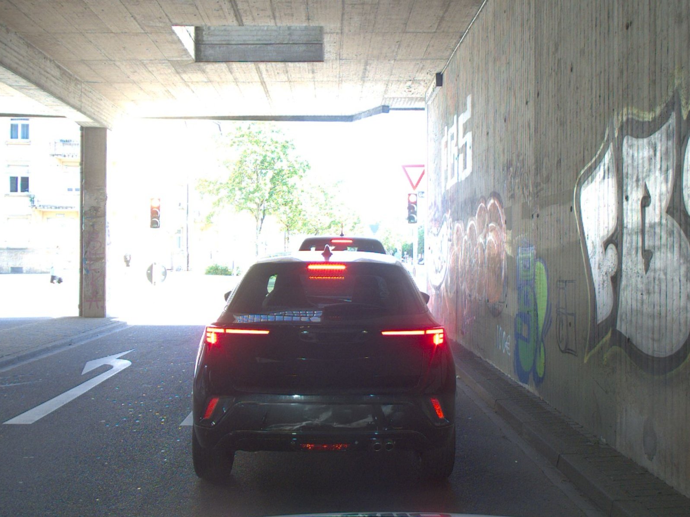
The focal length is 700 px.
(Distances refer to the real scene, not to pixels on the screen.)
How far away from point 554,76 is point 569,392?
9.68ft

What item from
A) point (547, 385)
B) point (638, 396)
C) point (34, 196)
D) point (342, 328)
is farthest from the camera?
point (34, 196)

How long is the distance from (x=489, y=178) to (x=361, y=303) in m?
5.78

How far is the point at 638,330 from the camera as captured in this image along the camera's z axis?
196 inches

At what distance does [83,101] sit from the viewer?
13.8 m

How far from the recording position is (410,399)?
4.44 m

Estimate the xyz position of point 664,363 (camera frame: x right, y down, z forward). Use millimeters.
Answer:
(2136, 670, 4610)

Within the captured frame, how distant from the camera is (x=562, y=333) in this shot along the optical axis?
6607 mm

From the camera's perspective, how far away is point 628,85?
519 cm

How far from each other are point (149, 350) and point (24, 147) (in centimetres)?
4153

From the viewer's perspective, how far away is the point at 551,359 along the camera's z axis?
22.9 ft

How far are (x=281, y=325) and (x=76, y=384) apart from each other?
4850mm

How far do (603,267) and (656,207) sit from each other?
99 centimetres

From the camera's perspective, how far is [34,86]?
460 inches

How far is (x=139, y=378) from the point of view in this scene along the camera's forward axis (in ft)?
28.1

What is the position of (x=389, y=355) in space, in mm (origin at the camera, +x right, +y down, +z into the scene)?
(273, 572, 4306)

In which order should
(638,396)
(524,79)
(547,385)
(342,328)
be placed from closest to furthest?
1. (342,328)
2. (638,396)
3. (547,385)
4. (524,79)

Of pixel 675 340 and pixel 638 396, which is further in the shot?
pixel 638 396

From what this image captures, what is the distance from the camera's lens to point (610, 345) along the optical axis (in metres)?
5.50

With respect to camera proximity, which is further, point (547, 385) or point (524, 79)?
point (524, 79)

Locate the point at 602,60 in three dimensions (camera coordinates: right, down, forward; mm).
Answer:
(2122, -1553, 5681)

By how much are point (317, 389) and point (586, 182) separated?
3170 millimetres
